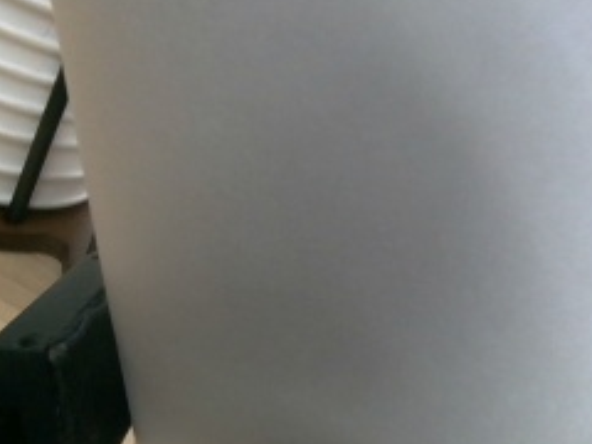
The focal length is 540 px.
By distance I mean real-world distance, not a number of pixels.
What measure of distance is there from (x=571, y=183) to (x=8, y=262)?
227mm

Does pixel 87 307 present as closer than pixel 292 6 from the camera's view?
No

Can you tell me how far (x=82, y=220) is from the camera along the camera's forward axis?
9.64 inches

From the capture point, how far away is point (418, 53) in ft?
0.13

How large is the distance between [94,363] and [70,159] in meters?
0.18

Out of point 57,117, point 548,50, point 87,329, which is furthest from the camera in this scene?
point 57,117

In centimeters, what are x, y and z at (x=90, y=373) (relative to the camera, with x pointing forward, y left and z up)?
(7.1, 2.7, -2.0)

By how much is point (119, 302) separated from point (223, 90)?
0.03m

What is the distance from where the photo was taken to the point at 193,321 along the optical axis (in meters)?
0.06

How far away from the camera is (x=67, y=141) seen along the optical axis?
0.22 meters

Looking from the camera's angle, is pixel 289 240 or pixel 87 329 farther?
pixel 87 329

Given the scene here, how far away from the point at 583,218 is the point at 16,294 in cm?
21.3

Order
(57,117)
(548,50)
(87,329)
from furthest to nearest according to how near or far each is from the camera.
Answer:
(57,117), (87,329), (548,50)

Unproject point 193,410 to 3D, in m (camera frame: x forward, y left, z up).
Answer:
(0.060, 0.011, -0.021)

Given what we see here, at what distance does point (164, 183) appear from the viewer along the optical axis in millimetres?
51

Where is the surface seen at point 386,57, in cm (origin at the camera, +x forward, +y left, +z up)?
(4.1, -0.7, 1.3)

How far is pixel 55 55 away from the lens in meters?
0.20

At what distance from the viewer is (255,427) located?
5.7 cm

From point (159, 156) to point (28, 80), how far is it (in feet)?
0.58

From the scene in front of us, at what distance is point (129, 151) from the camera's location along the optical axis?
2.08 inches

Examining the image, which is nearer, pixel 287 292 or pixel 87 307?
pixel 287 292

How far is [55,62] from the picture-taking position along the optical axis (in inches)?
7.87

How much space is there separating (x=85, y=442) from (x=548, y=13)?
0.07m
